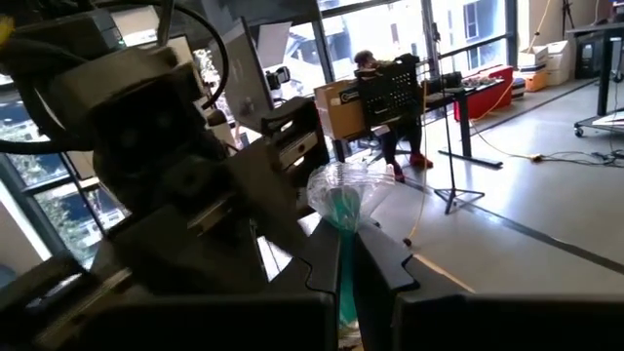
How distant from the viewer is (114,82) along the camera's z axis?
140 mm

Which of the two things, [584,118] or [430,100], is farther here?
[584,118]

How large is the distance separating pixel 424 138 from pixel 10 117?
3.862 metres

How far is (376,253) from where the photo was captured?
0.075 metres

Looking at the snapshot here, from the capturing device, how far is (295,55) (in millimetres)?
3532

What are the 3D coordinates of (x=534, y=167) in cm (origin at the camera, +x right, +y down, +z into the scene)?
(193.1, -7.6, 278.5)

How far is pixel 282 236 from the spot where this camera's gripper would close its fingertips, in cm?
5.6

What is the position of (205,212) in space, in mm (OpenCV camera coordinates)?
(-61, 19, 169)

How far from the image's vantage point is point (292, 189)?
0.188m

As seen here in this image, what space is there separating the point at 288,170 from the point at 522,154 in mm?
3472

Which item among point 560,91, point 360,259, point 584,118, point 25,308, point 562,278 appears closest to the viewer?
point 360,259

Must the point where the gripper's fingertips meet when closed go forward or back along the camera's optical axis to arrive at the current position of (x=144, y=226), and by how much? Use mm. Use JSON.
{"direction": "forward", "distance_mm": 29}

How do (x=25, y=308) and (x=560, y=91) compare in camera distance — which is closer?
(x=25, y=308)

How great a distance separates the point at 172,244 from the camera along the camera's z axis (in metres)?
0.139

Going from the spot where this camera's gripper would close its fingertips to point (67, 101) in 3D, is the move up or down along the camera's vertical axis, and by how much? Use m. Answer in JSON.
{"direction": "up", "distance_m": 0.052}

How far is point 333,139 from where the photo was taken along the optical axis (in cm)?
234.9

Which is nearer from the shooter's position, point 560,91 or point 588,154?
point 588,154

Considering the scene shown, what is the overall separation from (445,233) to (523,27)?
13.619 ft

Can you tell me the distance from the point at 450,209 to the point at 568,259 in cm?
86.5

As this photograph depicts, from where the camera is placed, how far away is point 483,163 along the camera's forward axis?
3.083m

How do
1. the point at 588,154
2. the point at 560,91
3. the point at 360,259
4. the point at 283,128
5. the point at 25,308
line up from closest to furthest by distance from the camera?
the point at 360,259
the point at 25,308
the point at 283,128
the point at 588,154
the point at 560,91

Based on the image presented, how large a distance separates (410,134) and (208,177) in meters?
3.074

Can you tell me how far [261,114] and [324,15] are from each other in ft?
10.162

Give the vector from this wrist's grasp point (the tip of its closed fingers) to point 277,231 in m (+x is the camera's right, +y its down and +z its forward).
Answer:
(-0.031, 0.009, 0.049)

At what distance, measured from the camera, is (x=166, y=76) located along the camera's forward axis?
0.148 m

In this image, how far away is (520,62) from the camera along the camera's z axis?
189.54 inches

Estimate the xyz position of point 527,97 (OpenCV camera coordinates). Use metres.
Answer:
(3.054, -1.147, 4.545)
